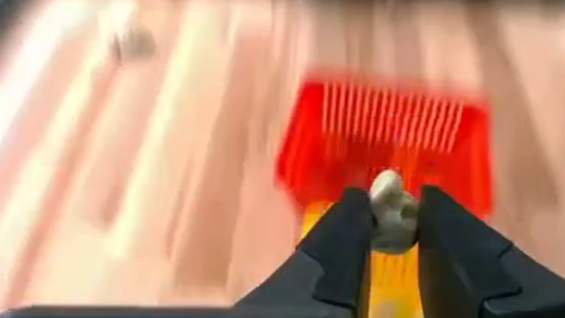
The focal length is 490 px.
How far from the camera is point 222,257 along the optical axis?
37.1 centimetres

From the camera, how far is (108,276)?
14.44 inches

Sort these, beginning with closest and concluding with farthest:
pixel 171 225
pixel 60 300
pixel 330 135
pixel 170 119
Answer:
pixel 60 300
pixel 171 225
pixel 330 135
pixel 170 119

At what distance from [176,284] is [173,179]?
9.2 cm

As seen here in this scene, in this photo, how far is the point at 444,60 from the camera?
0.496 metres

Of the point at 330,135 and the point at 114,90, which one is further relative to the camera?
the point at 114,90

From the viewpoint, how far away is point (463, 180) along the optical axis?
37.7 centimetres

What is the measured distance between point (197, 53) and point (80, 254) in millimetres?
232

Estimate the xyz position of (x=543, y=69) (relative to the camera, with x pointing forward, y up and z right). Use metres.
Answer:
(0.483, 0.095, 0.279)

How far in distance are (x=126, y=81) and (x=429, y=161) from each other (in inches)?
11.76

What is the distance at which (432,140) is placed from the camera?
409 millimetres

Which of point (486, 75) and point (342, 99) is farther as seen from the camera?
point (486, 75)

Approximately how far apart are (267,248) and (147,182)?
0.118m

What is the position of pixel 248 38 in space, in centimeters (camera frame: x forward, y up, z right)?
(52.8, 13.1, -3.6)

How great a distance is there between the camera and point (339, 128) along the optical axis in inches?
16.68

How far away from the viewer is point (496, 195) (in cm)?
39.0

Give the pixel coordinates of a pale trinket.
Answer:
[387,197]

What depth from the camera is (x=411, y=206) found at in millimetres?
98
